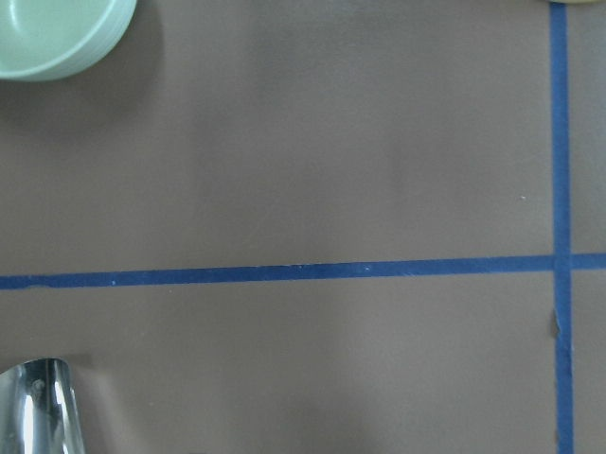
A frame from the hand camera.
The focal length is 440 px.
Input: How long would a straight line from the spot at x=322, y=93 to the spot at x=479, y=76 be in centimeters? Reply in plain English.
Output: The segment joining the spot at x=322, y=93 and the spot at x=479, y=76 has a length of 9.9 cm.
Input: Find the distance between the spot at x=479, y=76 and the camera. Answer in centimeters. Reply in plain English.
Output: The picture puts the spot at x=479, y=76 at a depth of 27.5 cm.
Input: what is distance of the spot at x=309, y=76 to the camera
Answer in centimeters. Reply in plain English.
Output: The depth at the spot at x=309, y=76 is 28.6 cm.
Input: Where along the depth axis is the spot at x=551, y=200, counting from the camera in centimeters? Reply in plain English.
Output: In this image, the depth of the spot at x=551, y=200 is roughly 27.5 cm.
